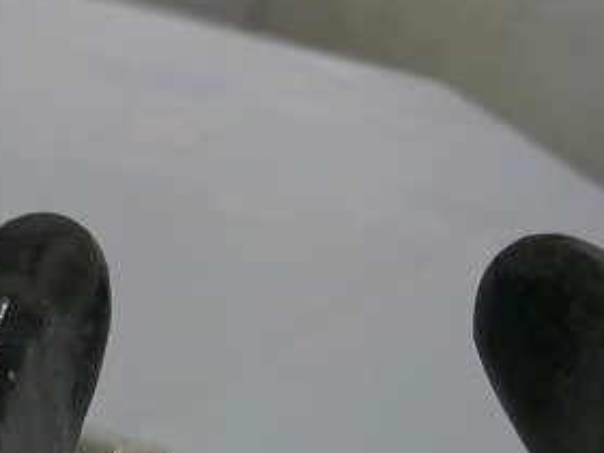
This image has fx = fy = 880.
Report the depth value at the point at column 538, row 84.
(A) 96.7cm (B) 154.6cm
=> (A)
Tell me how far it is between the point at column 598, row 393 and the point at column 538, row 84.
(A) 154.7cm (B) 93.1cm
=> (B)
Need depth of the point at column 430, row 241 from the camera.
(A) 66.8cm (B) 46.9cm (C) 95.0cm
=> (B)
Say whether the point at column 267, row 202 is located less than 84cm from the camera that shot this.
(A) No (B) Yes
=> (B)
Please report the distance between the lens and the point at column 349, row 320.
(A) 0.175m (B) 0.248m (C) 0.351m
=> (C)
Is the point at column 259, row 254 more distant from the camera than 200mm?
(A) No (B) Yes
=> (B)
